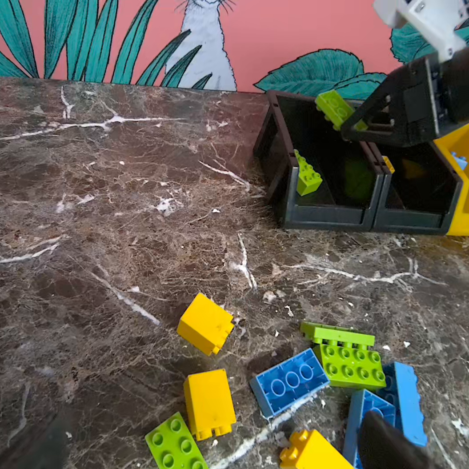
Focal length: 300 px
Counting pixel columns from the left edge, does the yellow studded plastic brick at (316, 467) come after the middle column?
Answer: yes
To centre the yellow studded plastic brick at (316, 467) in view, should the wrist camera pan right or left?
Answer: right
